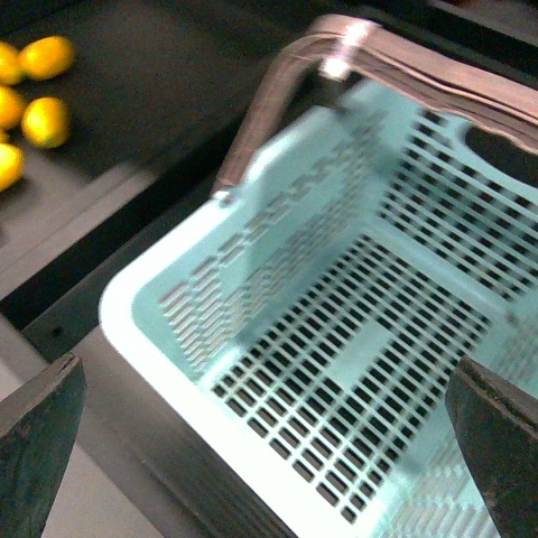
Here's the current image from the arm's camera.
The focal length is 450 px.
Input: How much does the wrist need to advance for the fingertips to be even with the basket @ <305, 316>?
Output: 29.7 centimeters.
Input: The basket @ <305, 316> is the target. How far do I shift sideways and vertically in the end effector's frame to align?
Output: 7.6 centimeters right / 19.8 centimeters down.
